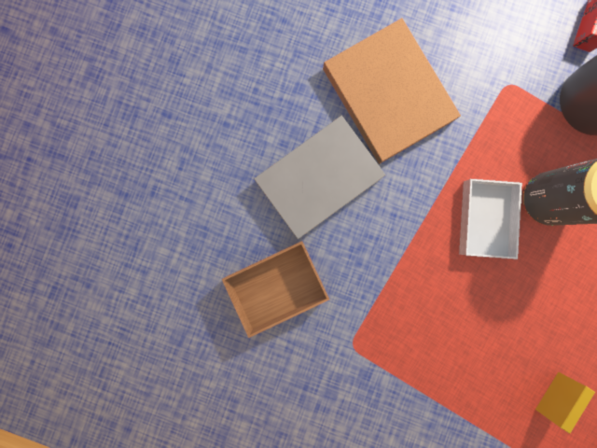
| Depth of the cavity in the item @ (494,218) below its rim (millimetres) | 18 millimeters |
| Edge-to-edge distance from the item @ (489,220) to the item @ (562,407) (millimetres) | 166 millimeters |
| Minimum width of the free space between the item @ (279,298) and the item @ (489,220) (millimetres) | 189 millimeters |
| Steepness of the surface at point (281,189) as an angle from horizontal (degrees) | 0 deg |
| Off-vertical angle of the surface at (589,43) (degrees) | 0 deg |
